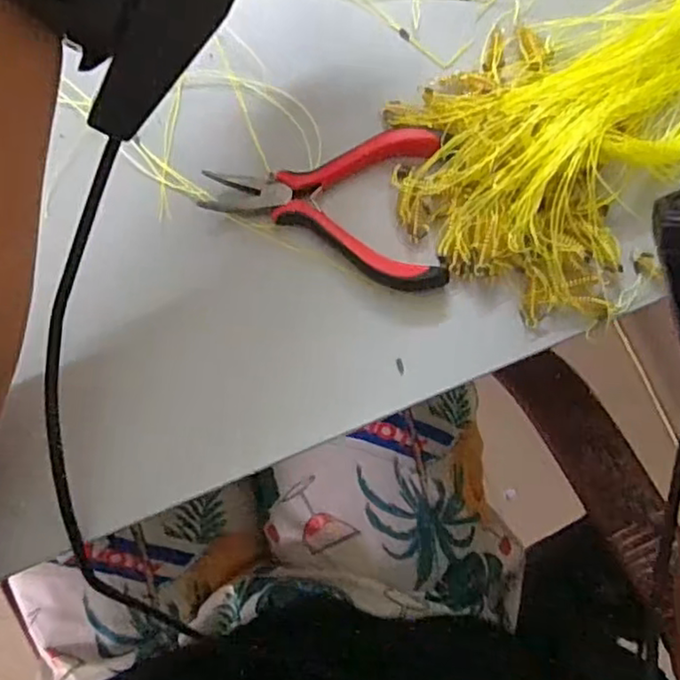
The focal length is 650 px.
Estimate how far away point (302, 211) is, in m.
0.299
